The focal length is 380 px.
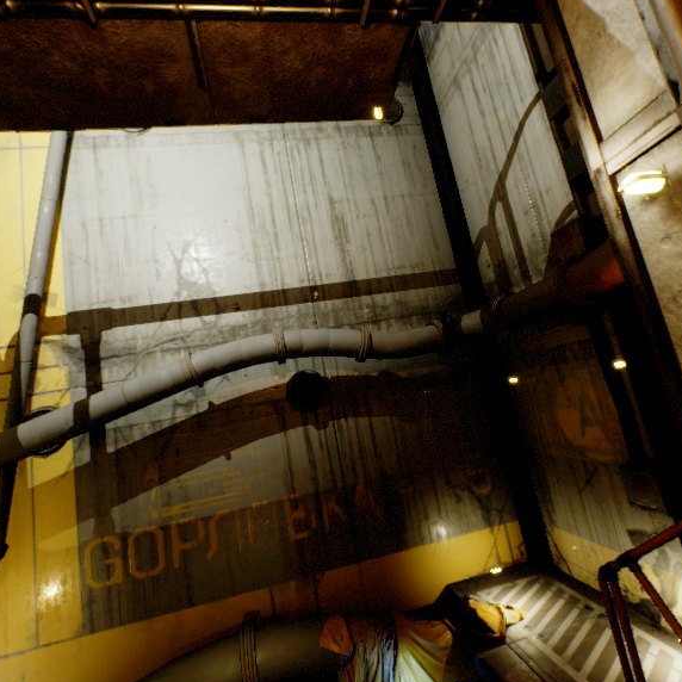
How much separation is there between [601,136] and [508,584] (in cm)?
747

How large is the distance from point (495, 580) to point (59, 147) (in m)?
11.6

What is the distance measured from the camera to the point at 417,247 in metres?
8.64

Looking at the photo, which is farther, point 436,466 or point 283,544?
point 436,466

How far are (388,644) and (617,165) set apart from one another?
6.92 m

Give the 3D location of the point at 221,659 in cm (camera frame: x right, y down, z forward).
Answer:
(-173, 459, 557)

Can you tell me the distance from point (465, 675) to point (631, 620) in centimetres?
254

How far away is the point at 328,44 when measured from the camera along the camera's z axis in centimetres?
351

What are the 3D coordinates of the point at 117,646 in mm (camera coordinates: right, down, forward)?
(-3674, 5018, 6336)

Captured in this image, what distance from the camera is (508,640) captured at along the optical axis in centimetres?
555

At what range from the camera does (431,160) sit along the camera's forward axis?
910 centimetres

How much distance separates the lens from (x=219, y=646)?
5727 mm

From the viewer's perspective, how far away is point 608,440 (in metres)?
5.70

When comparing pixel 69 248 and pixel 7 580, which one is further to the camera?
pixel 69 248

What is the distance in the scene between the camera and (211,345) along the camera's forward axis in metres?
7.47

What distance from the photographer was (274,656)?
5.65 metres

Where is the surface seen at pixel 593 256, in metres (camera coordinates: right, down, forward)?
(3.04, -1.02, 4.61)

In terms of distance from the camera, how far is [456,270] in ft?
28.5

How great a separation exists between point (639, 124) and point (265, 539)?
751cm

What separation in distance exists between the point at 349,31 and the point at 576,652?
7.71m

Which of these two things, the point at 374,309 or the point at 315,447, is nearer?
the point at 315,447
